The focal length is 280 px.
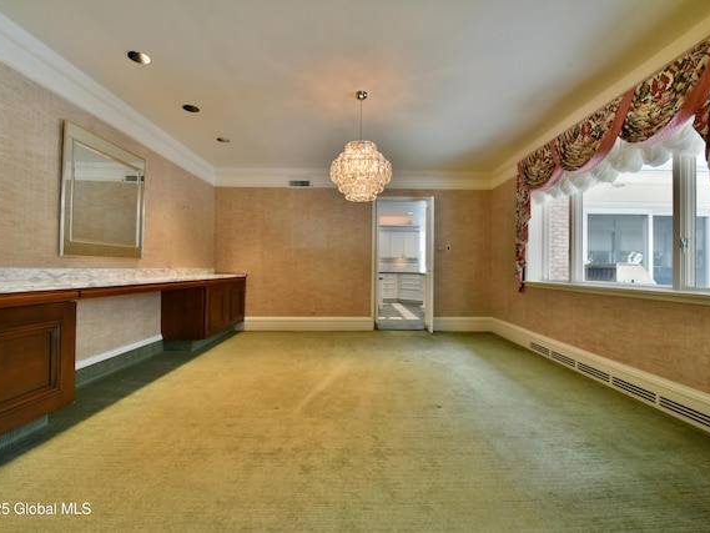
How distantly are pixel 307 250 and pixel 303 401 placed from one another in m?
2.79

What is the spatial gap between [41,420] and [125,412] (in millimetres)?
400

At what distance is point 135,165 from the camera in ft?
9.80

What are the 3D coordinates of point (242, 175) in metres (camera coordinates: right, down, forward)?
(-1.76, -1.44, 4.55)

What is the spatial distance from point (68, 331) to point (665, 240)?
4132mm

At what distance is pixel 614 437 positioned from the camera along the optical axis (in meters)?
1.66

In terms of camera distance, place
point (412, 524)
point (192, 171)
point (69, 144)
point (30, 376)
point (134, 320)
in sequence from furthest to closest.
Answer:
point (192, 171), point (134, 320), point (69, 144), point (30, 376), point (412, 524)

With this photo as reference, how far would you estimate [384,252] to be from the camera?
8.87 meters

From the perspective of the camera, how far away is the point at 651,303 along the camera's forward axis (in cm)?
209

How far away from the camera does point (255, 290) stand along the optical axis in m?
4.59

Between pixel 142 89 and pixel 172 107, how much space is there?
303mm

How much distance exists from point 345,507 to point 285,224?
3940mm

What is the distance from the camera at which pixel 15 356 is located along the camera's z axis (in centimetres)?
151

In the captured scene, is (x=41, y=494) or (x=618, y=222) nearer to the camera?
(x=41, y=494)

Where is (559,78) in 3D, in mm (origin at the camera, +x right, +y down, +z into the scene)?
(1633, -1497, 2214)

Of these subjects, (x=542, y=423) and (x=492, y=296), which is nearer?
(x=542, y=423)

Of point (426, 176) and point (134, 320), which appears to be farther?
point (426, 176)

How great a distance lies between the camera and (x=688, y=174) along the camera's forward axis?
1937 mm

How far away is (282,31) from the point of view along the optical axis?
1857 millimetres

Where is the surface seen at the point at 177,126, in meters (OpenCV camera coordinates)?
(-1.94, -1.54, 3.20)

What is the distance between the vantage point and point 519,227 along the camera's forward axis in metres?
3.55

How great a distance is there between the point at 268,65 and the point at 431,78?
1261mm

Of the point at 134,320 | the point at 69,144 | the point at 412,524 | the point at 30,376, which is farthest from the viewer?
the point at 134,320
